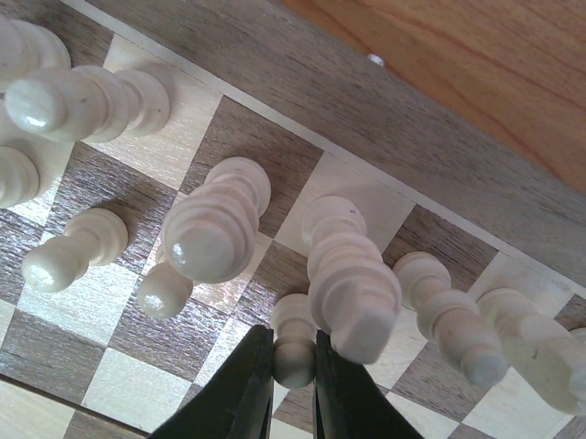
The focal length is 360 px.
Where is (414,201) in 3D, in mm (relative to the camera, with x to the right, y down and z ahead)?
(35, -5, 103)

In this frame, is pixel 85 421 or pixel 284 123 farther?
pixel 85 421

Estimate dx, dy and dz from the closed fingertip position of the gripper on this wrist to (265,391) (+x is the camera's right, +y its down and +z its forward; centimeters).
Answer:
(-0.7, 0.4, -1.7)

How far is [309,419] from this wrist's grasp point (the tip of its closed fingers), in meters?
0.05

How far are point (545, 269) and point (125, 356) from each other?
0.14 meters

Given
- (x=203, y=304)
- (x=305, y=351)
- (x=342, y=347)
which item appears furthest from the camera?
(x=203, y=304)

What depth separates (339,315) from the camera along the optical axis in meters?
0.06

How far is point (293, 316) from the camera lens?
0.322 feet

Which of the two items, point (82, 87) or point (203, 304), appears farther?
point (203, 304)

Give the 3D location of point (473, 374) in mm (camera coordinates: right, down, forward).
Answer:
(36, 31, 71)

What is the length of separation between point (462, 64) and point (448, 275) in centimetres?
6.8

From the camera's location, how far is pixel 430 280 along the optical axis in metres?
0.10

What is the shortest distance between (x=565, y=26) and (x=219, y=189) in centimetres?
12.1

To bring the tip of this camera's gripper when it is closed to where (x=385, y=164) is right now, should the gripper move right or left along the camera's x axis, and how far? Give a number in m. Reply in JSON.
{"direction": "right", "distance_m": 0.025}

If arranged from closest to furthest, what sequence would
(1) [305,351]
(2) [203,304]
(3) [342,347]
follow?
(3) [342,347] → (1) [305,351] → (2) [203,304]

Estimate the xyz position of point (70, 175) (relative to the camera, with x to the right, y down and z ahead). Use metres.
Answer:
(-0.063, -0.012, 0.101)

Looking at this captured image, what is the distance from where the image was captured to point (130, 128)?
8.7 centimetres

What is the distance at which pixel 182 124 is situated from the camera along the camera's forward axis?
0.10 meters

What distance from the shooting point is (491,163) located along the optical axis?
0.10m

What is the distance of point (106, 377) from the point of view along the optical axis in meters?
0.12

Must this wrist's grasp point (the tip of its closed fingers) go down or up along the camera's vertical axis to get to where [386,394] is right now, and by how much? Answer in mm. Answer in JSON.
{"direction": "down", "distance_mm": 27}

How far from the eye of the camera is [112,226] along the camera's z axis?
0.10 m

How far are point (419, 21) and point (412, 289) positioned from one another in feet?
0.27

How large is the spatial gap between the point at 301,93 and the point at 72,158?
0.216 feet

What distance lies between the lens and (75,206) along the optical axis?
103 mm

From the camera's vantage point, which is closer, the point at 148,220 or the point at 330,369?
the point at 330,369

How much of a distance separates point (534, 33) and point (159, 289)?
0.13 m
